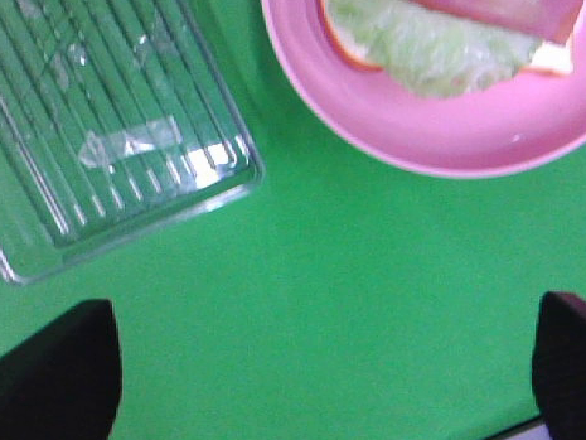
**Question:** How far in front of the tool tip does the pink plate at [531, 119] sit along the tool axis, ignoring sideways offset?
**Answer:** around 0.23 metres

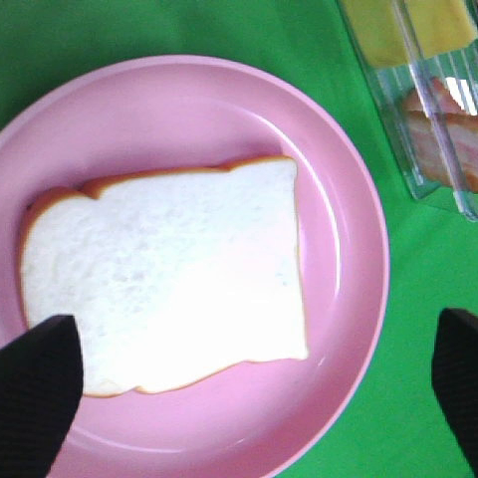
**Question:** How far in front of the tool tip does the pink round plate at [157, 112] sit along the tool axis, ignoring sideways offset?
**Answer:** around 0.13 metres

